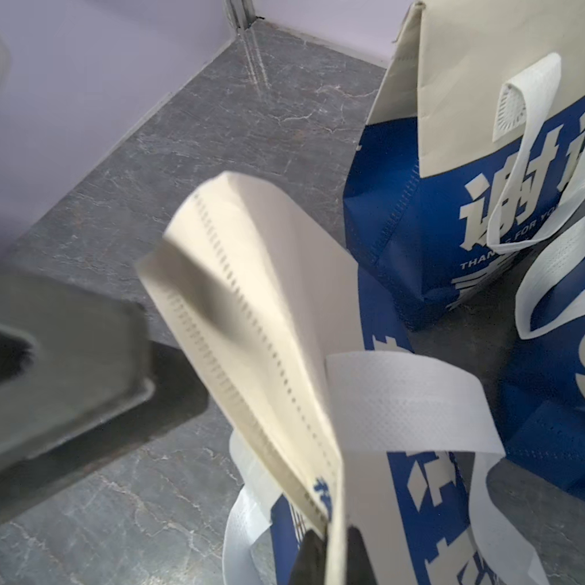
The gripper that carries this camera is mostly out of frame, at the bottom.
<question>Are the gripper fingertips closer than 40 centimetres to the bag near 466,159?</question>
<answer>yes</answer>
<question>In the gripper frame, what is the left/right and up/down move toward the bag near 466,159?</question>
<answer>7.3 centimetres right and 7.4 centimetres up</answer>
